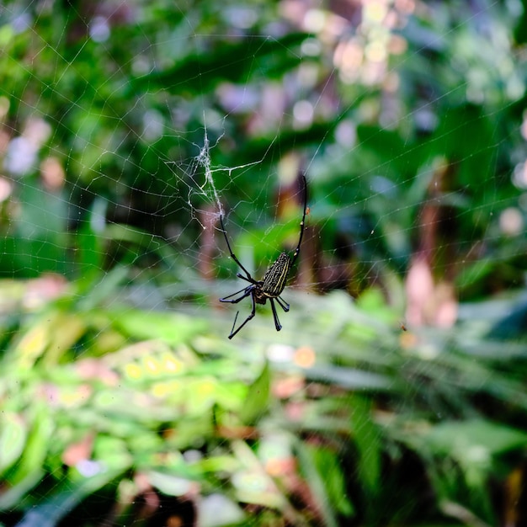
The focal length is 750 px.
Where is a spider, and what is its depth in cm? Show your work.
Location: (268, 279)
Edges: (231, 337), (306, 180)
Span in the image = sqrt((306 - 231)^2 + (337 - 180)^2) = 174 px
Physical span ≈ 13.0 cm
Depth = focal length * physical span / span in the image = 750 * 13.0 / 174 = 56.0 cm
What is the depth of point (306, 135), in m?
0.58
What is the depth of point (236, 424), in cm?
52.8
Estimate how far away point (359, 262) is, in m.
0.66
